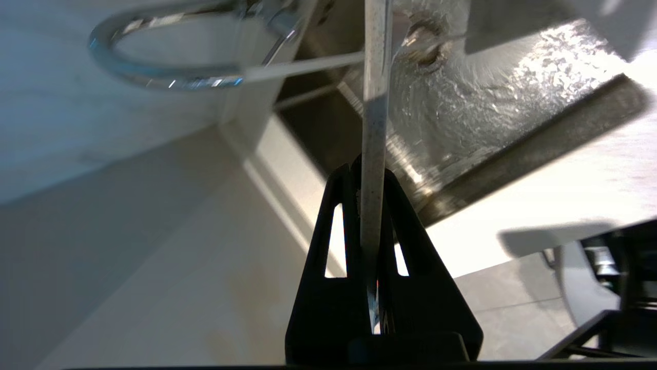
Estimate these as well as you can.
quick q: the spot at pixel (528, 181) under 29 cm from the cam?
No.
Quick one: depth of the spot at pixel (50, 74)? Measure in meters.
0.440 m.
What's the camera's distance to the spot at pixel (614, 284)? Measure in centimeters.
94.1 cm.
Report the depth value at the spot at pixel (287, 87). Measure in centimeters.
73.0 cm.
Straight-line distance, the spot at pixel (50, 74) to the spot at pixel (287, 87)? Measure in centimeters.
41.1 cm.
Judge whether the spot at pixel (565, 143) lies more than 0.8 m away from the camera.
No.
